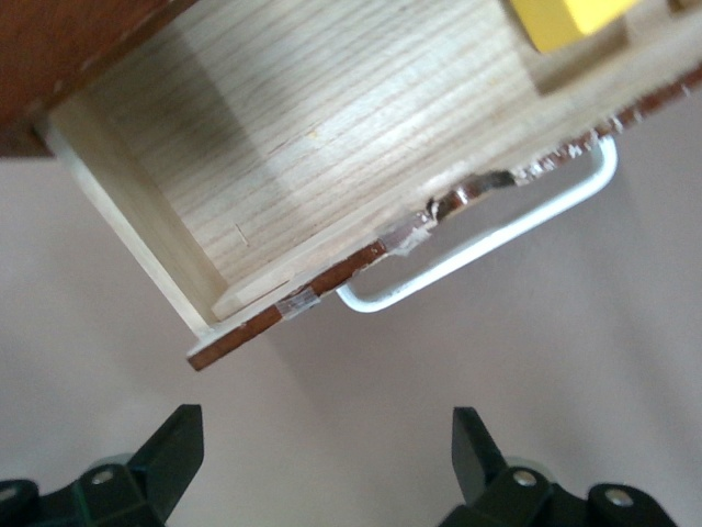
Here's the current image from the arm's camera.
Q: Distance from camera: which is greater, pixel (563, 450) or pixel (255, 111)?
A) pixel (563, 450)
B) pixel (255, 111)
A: A) pixel (563, 450)
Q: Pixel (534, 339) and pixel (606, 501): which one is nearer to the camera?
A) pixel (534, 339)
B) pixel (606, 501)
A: B) pixel (606, 501)
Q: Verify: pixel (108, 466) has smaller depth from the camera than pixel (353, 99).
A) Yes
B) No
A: A) Yes
